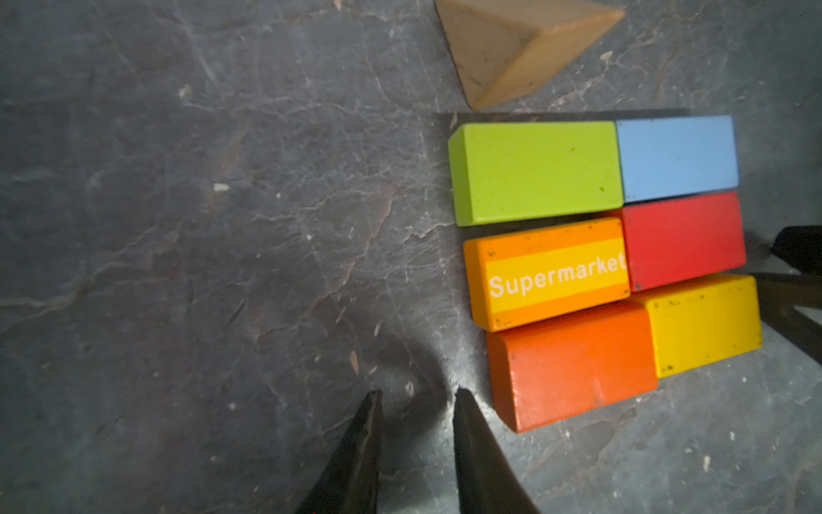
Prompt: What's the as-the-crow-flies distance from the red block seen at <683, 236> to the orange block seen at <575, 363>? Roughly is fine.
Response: around 7cm

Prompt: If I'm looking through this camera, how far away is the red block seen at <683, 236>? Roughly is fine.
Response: around 11cm

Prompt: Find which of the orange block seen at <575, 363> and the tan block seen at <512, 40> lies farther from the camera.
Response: the orange block

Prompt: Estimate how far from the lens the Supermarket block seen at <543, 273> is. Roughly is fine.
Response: around 10cm

